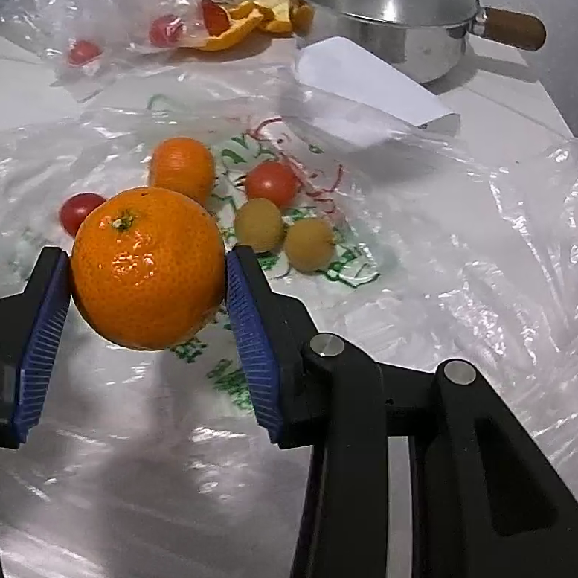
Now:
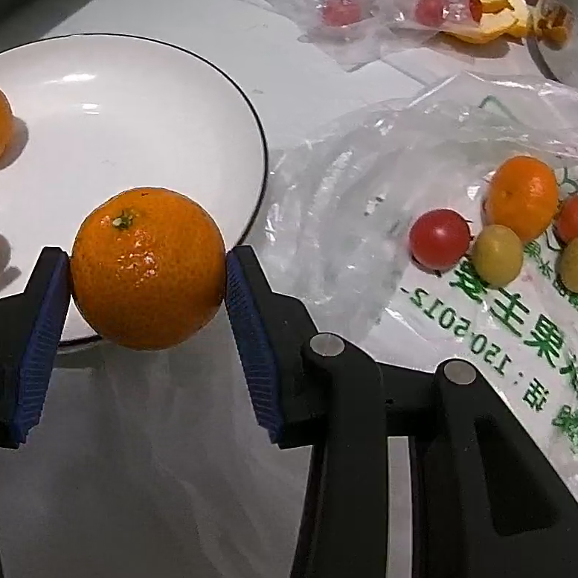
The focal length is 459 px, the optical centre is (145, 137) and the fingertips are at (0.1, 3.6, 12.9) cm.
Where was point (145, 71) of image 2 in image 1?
out of view
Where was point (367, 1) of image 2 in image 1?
[99, 40]
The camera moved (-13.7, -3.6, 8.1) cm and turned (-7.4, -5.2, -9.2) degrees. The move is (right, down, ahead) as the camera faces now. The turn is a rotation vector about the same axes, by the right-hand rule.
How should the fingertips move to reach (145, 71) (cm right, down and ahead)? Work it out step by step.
Match in image 1: out of view, so can't triangulate
Estimated depth ≈ 24.2 cm
Right of the camera = (x − centre x) × depth ÷ focal length = (145 − 145) × 24.2 ÷ 459 = 0.0 cm
Down from the camera = (y − centre y) × depth ÷ focal length = (71 − 137) × 24.2 ÷ 459 = -3.5 cm
From the fingertips = (right, down, depth) − fingertips = (0.0, -3.5, 24.2) − (0.1, 3.6, 12.9) = (-0.1, -7.1, 11.3) cm
Between the fingers? no
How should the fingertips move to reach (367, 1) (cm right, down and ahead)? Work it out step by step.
Match in image 1: (99, 40)
Lens distortion: too large to triangulate
Estimated depth ≈ 27.1 cm
Right of the camera ≈ 14.8 cm
Down from the camera ≈ -9.0 cm
From the fingertips = (right, down, depth) − fingertips = (14.8, -9.0, 27.1) − (0.1, 3.6, 12.9) = (14.7, -12.6, 14.2) cm
Between the fingers? no
